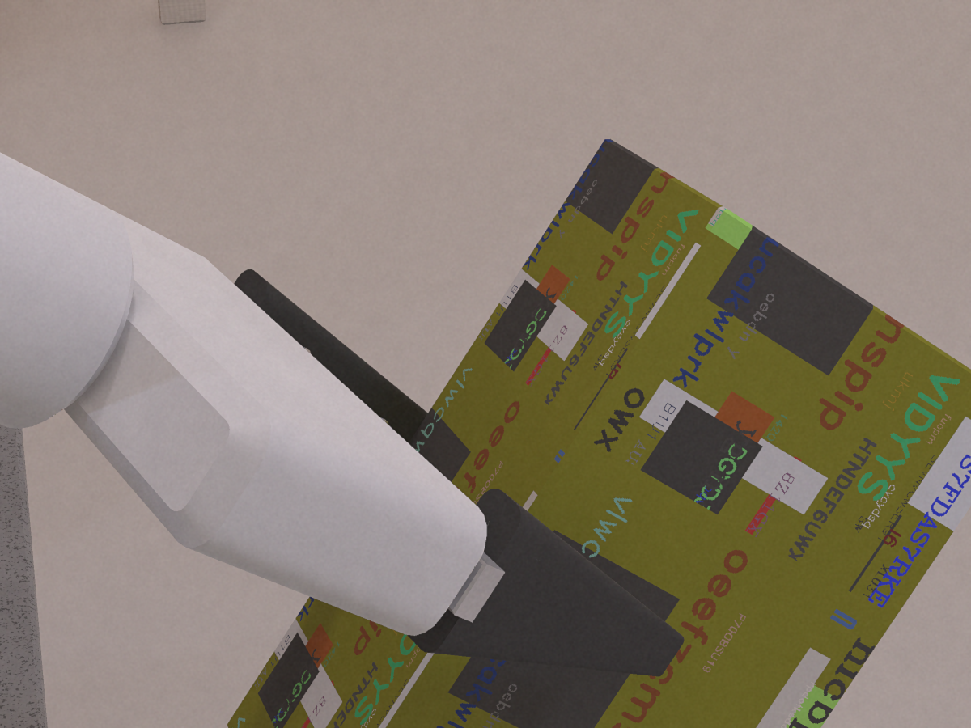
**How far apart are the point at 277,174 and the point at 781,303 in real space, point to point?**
roughly 2.414 metres

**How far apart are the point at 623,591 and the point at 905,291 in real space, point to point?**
roughly 2.108 metres

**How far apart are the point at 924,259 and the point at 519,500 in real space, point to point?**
roughly 2.172 metres

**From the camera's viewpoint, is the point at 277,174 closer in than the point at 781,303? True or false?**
false

